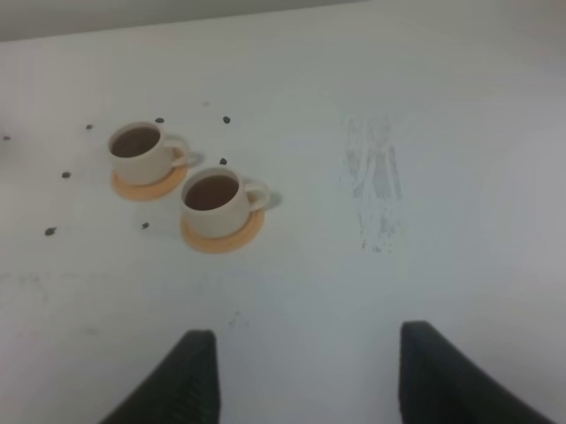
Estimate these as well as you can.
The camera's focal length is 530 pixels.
Moving the beige saucer at (142, 193) away from the photo's centre by pushing: which side is the pusher on, left or right?
right
To slide the beige saucer at (142, 193) to the nearest side edge of the photo, which way should it move, left or right?
left
